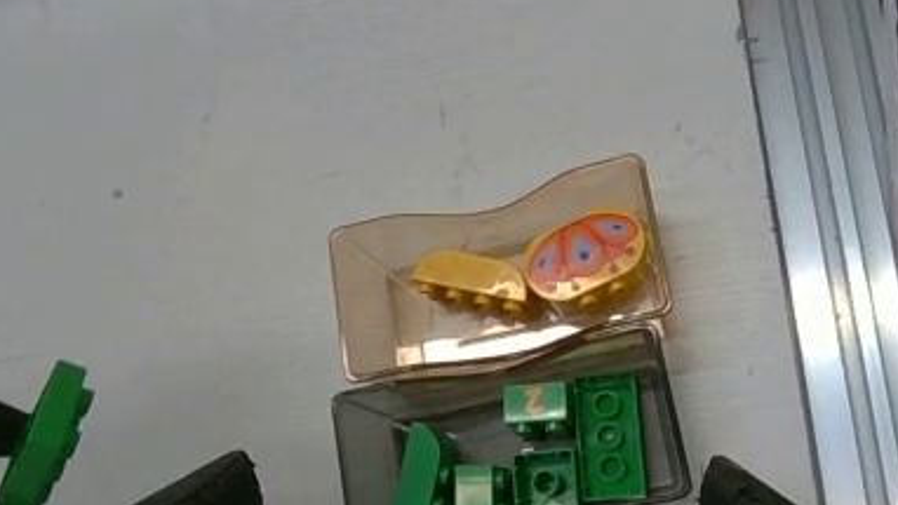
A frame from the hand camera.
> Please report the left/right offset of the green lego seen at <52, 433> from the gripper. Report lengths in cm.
13.9 centimeters left
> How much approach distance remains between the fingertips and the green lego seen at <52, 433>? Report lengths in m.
0.083 meters
